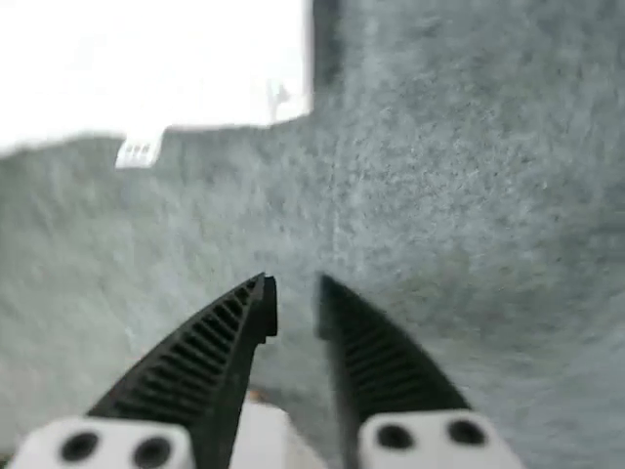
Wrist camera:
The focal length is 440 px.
Prompt: depth of the white shirt at <147, 68>
Response: Around 7 inches.

Prompt: Farther one, the surface at <50, 448> or the surface at <336, 188>?
Response: The surface at <336, 188>.

Prompt: depth of the surface at <28, 174>
Response: Around 7 inches.

Prompt: What's the z-distance of the surface at <372, 435> from the camera?
Response: Around 3 inches.

Prompt: The surface at <407, 429> and the surface at <154, 213>: which is further from the camera?
Response: The surface at <154, 213>.

Prompt: For this image, determine the depth of the surface at <395, 199>.
Response: Around 7 inches.

